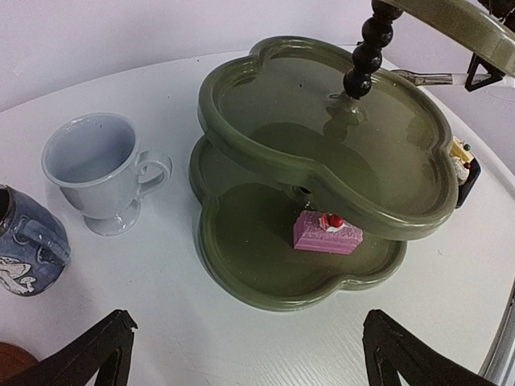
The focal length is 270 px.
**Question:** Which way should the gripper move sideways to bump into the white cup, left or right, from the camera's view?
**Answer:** left

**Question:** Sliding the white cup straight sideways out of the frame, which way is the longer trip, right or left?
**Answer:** right

